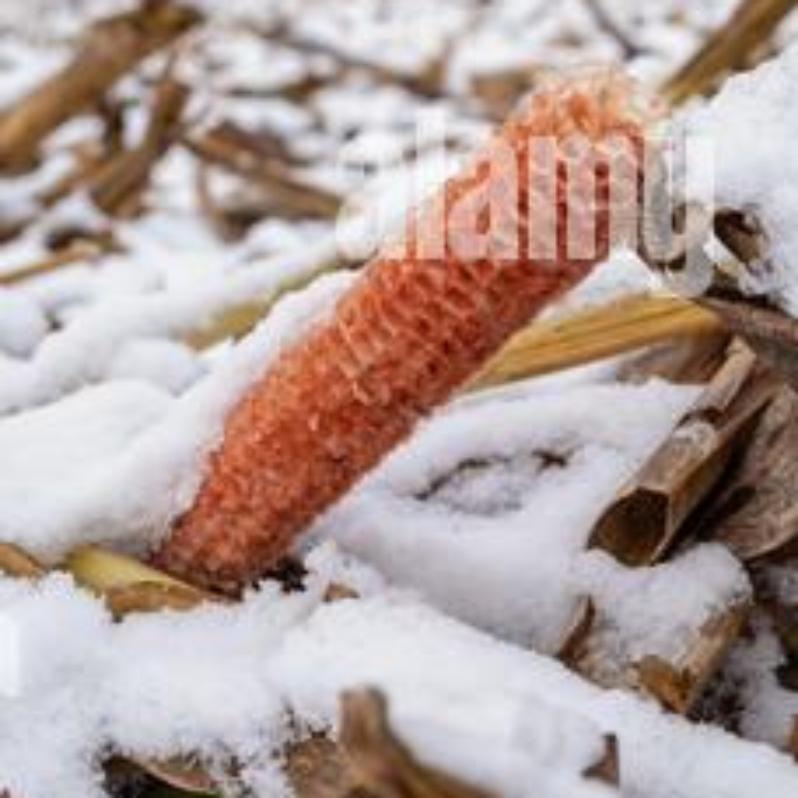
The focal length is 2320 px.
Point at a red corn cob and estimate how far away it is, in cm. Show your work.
Position in the image: (418, 327)
Edges: (180, 575), (635, 99)
Size in pixels = sqrt((635 - 180)^2 + (575 - 99)^2) = 658 px
Physical size ≈ 16.0 cm
Distance = focal length * physical size / size in pixels = 2320 * 16.0 / 658 = 56.4 cm
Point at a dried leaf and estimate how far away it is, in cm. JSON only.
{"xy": [775, 481], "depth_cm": 64.3}
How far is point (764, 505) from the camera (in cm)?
64.3
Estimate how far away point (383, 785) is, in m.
0.46
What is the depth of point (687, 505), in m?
0.64
